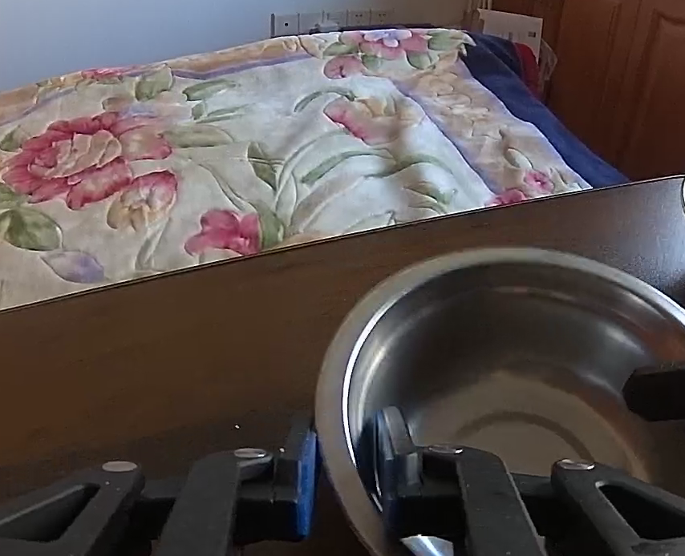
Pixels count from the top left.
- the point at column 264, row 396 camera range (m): 0.202
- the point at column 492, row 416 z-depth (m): 0.187
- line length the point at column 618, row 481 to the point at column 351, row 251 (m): 0.181
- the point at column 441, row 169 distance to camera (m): 0.821
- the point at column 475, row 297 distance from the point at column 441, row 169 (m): 0.657
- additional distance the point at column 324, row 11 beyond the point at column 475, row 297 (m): 1.619
